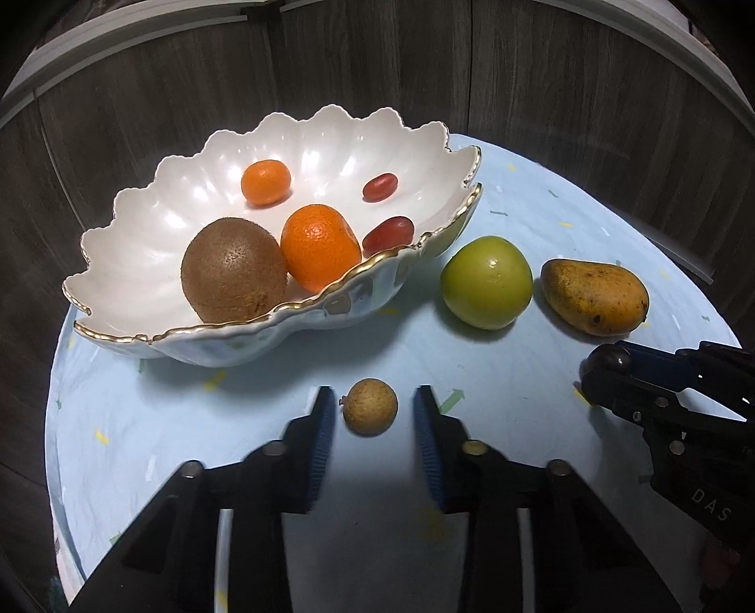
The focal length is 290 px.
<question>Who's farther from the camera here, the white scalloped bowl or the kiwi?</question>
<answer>the white scalloped bowl</answer>
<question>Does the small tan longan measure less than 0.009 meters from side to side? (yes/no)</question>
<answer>no</answer>
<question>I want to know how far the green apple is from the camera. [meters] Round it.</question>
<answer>approx. 0.12 meters</answer>
